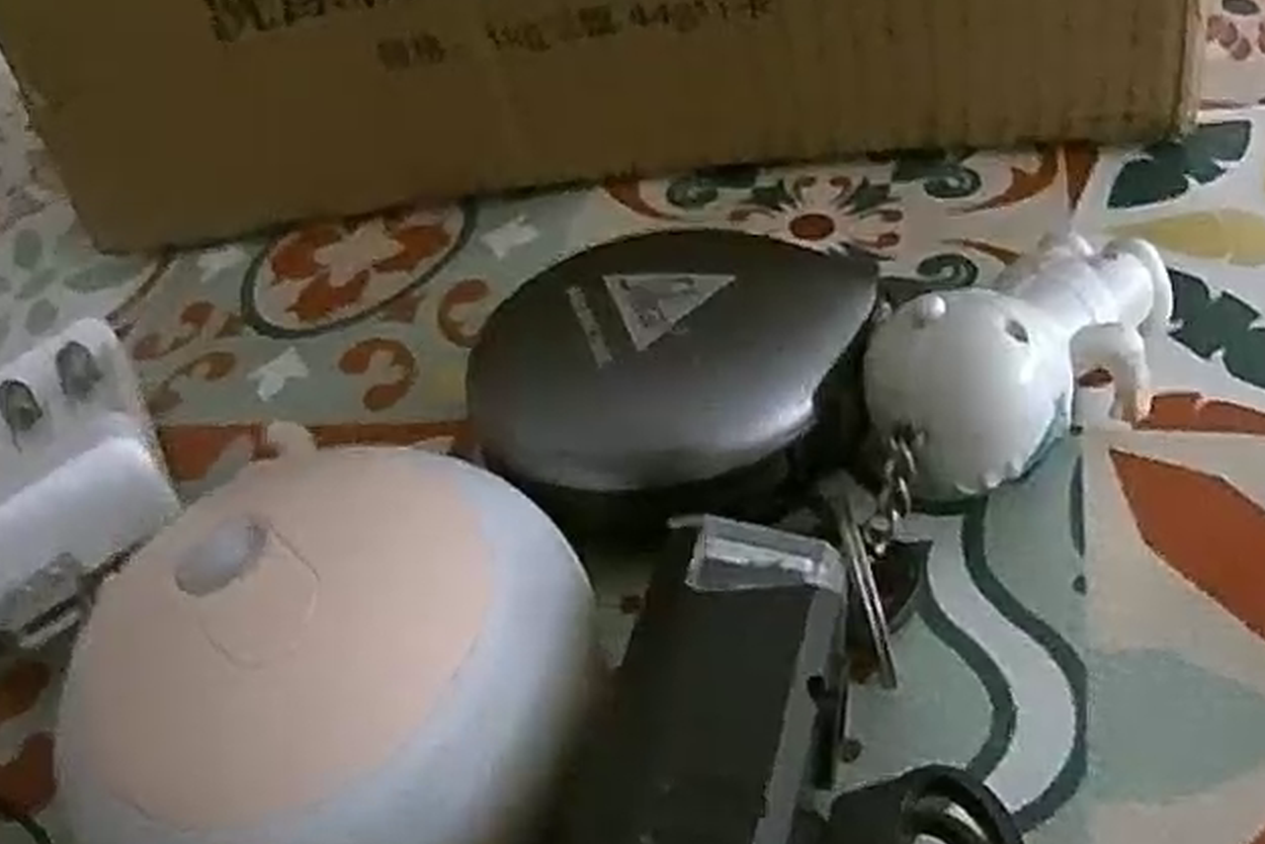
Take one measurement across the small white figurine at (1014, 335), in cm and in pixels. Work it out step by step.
Actual size ≈ 2.1 cm
Edge pixels: (989, 283), (1062, 430)
Size in the image = √((1062 − 989)² + (430 − 283)²) = 164 px
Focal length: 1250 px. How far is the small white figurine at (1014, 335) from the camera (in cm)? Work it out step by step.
Distance from the camera = focal length × actual size / size in the image = 1250 × 2.1 / 164 = 16.0 cm
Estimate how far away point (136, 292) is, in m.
0.24
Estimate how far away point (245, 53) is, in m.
0.20
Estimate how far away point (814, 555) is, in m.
0.13
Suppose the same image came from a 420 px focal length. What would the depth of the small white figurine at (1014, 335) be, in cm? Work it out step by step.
Distance from the camera = focal length × actual size / size in the image = 420 × 2.1 / 164 = 5.4 cm
